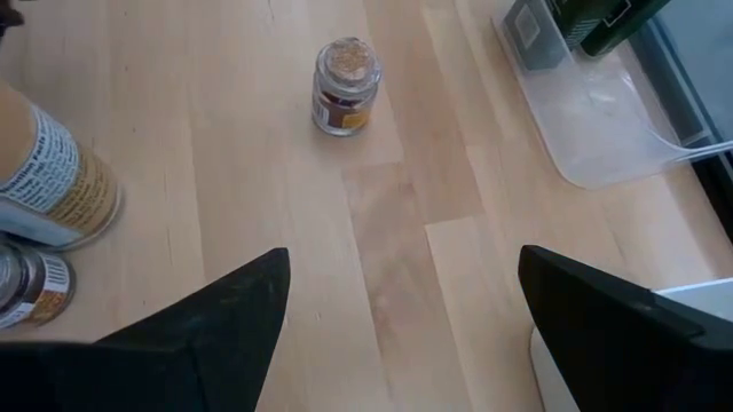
Q: The tiny jar @ (347, 74) — depth?
1) 23.0 inches
2) 8.3 inches
3) 13.8 inches
4) 38.3 inches
A: 2
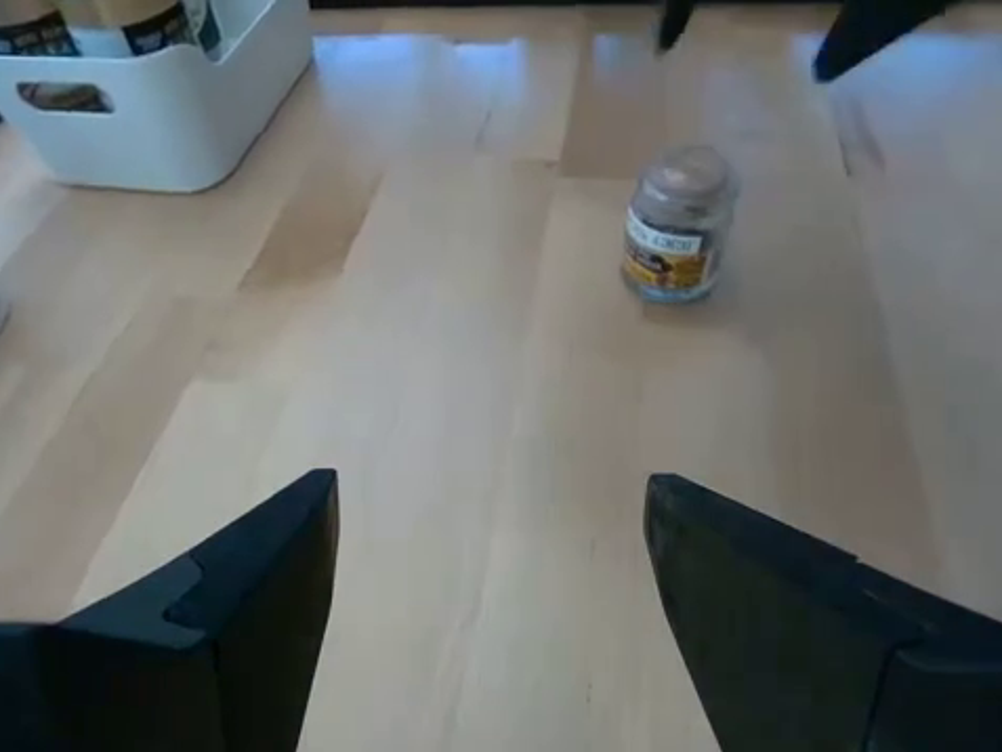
Q: The small jar — depth?
1) 10.3 inches
2) 18.3 inches
3) 5.8 inches
A: 1
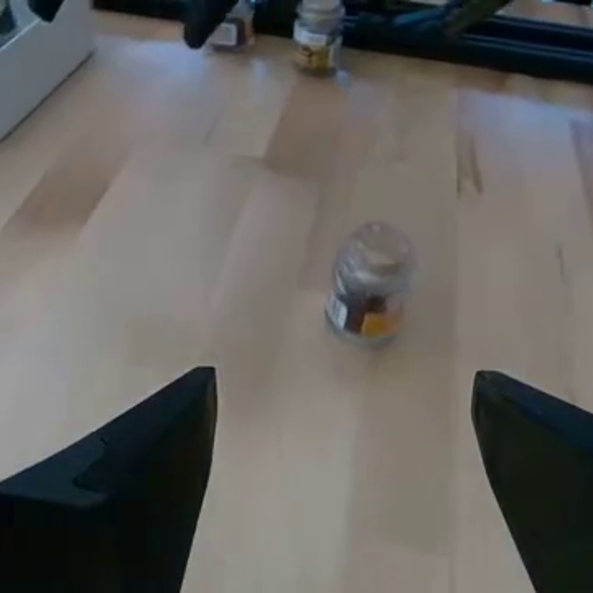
Q: The small cork-topped spice jar @ (374, 257) — depth?
1) 6.4 inches
2) 4.1 inches
3) 10.0 inches
A: 3
